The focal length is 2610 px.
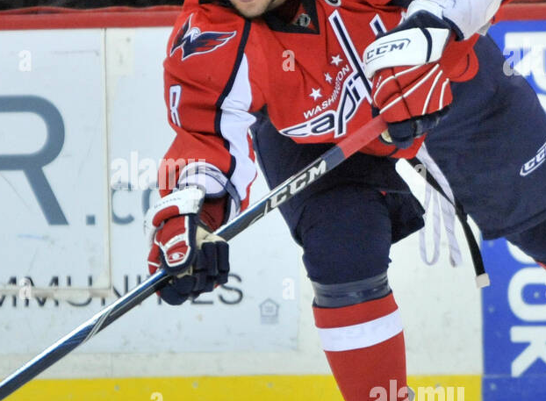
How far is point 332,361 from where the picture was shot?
555 cm

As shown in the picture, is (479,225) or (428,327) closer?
(479,225)

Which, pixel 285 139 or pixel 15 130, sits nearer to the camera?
pixel 285 139

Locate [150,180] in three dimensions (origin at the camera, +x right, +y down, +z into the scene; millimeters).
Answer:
(-347, -57, 7371)

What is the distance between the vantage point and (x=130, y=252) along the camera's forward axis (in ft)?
24.1

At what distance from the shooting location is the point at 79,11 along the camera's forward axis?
7.53 meters

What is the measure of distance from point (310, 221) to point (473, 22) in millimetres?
650

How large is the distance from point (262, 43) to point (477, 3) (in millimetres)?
459

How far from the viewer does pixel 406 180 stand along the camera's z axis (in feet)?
24.5

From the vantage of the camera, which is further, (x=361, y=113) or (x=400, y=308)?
(x=400, y=308)

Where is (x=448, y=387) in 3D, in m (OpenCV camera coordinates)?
(0.49, 0.52, 7.28)

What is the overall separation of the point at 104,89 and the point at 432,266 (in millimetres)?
1055

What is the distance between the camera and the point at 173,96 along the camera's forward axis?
5416 millimetres

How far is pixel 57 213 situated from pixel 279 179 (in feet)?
5.24

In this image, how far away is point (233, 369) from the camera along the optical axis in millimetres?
7363

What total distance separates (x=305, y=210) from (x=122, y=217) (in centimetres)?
174

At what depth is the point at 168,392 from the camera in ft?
24.1

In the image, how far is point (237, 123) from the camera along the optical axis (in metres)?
5.45

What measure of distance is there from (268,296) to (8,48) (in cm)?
103

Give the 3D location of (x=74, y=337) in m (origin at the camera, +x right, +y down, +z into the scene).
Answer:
(-0.41, 0.29, 5.43)

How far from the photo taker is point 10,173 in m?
7.40
